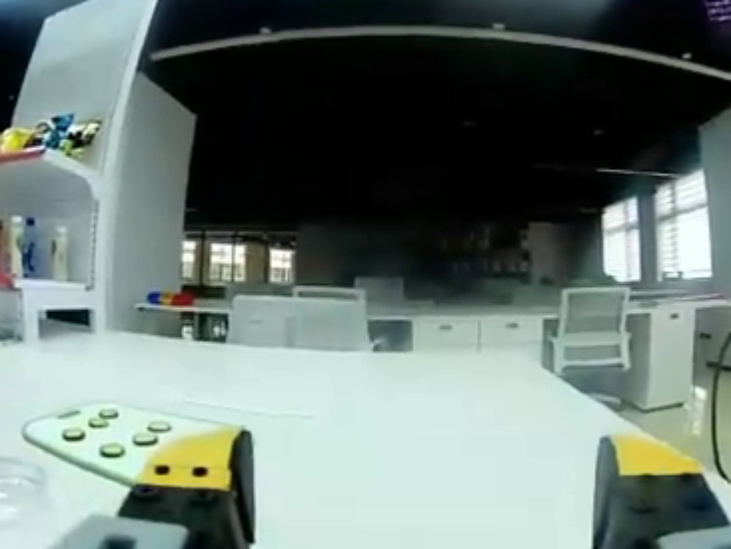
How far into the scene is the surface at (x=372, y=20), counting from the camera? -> 272.4cm
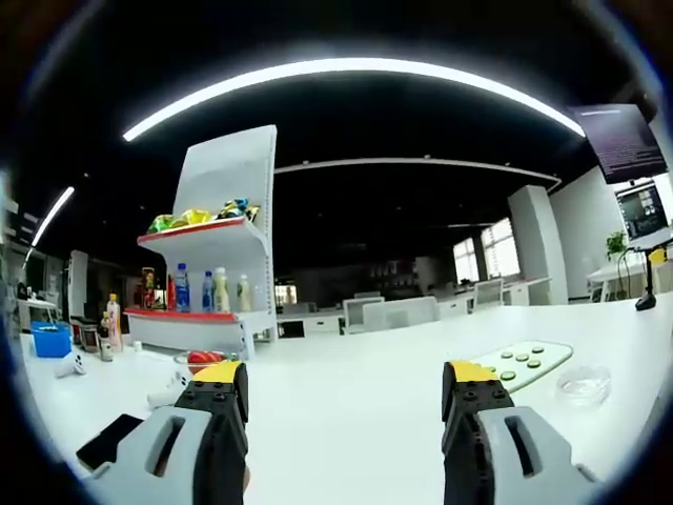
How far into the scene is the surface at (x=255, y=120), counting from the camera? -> 210.3cm
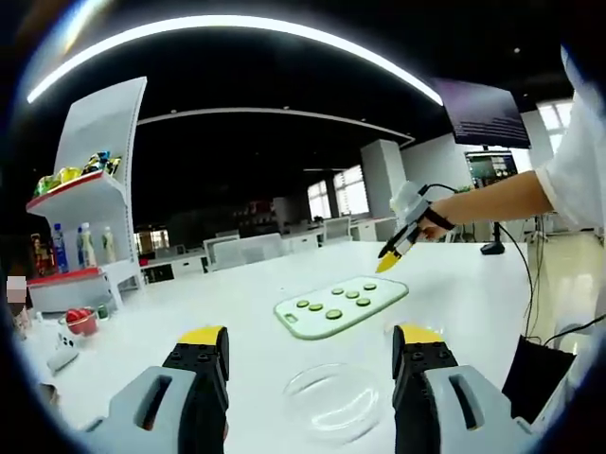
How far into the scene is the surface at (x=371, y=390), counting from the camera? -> 16.2cm
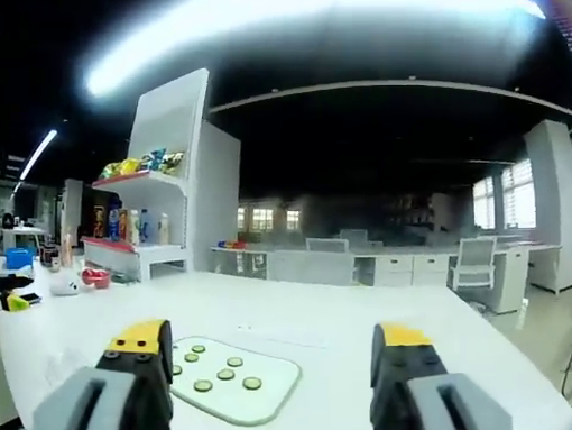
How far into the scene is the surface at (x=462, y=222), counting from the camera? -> 346.0cm
